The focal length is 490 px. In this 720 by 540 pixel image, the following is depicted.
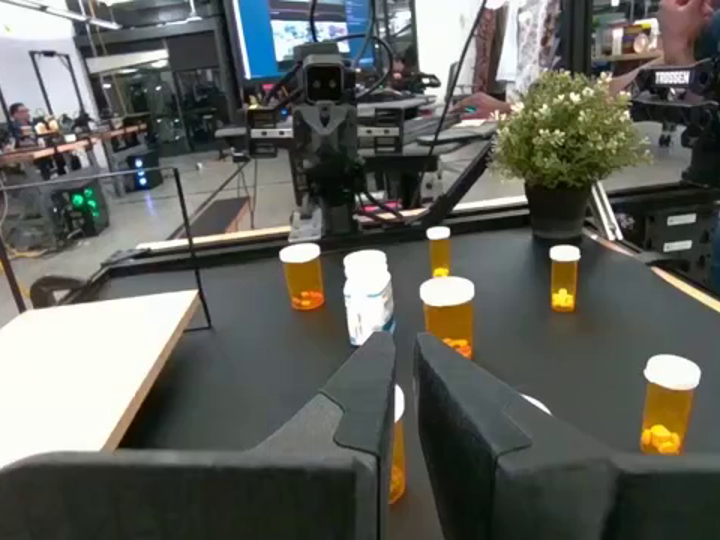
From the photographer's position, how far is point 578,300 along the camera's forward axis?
50.7 centimetres

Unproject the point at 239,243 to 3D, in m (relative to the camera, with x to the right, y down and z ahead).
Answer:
(-0.198, -0.043, 0.795)

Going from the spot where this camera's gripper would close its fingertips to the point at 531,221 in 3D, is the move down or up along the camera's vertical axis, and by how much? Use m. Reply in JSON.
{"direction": "up", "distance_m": 0.089}

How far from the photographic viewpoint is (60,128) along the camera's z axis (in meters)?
4.395

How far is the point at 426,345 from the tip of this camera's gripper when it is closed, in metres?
0.015

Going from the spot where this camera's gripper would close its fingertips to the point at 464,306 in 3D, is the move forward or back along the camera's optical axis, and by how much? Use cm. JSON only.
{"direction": "forward", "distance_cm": 28.8}

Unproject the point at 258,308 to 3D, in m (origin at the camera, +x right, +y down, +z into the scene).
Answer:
(-0.122, 0.046, 0.584)

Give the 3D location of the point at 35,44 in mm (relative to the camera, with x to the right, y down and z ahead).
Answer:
(-2952, -2052, 4365)

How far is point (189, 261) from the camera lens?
743mm

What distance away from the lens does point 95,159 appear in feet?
15.128

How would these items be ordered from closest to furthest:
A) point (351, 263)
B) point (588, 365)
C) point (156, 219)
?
1. point (588, 365)
2. point (351, 263)
3. point (156, 219)

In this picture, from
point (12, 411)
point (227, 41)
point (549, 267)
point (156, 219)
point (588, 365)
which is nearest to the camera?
point (12, 411)

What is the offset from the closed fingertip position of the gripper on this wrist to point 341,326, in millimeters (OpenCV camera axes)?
(-29, 39, 404)

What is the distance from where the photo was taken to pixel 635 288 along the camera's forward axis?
51.8cm

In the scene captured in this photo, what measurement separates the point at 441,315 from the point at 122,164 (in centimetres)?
501.9

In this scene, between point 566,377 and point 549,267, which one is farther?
point 549,267

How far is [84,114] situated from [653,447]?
520.5cm

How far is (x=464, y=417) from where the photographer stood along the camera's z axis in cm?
6.9

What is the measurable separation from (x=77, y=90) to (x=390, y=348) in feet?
17.513

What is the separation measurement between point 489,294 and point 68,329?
0.439 metres

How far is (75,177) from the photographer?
433.3 cm

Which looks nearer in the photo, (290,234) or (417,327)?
(417,327)

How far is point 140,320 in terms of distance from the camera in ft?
1.566

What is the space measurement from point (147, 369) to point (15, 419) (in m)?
0.092

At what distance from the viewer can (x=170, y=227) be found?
4162mm

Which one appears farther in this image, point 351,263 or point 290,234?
point 290,234

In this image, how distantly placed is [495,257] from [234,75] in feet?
3.489
